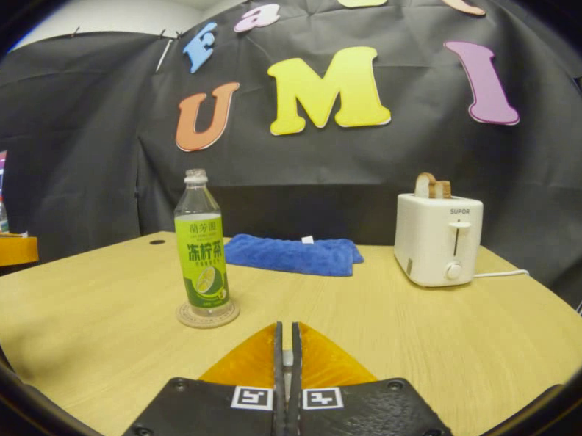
(1) Can you tell how far the surface at (x=328, y=166) is from the camera (centimeters)? Digits only.
Solution: 66
(2) Can you tell how far the surface at (x=424, y=191) is from the camera (centimeters)? Digits only.
Solution: 44
(3) Can you tell how far the surface at (x=120, y=100) is from the camera (centimeters)? Digits only.
Solution: 88
(4) Can you tell how far the surface at (x=479, y=147) is from the camera (centimeters)? Digits only.
Solution: 46
(5) Can you tell how far the surface at (x=411, y=368) is from the camera (centimeters)? Digits only.
Solution: 16
